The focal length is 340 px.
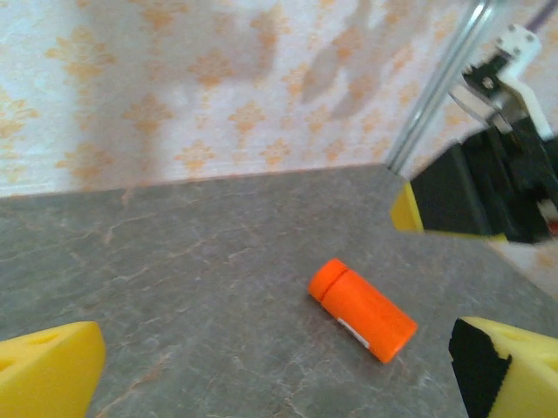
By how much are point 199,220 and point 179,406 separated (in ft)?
0.74

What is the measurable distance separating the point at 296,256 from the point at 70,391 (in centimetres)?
37.6

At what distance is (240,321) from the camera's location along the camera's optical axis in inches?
13.52

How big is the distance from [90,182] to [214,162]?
6.79 inches

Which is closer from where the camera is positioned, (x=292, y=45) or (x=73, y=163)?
(x=73, y=163)

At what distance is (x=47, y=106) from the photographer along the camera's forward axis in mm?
349

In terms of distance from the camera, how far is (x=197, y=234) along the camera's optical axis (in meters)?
0.42

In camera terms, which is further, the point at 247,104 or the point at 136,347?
the point at 247,104

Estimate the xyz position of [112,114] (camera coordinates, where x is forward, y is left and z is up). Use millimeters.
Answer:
(390, 185, 109)

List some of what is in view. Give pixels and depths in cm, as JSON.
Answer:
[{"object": "orange bottle", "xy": [362, 309], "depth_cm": 34.7}]

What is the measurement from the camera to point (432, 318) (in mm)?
429

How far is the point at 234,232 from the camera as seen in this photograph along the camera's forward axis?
447mm

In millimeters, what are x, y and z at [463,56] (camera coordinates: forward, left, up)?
(639, -355, 290)

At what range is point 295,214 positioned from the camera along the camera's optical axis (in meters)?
0.52

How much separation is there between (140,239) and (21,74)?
0.643ft

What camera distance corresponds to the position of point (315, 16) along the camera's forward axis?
1.491ft

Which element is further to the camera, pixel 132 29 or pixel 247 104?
pixel 247 104

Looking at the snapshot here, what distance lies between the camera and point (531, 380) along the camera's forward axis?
0.07m
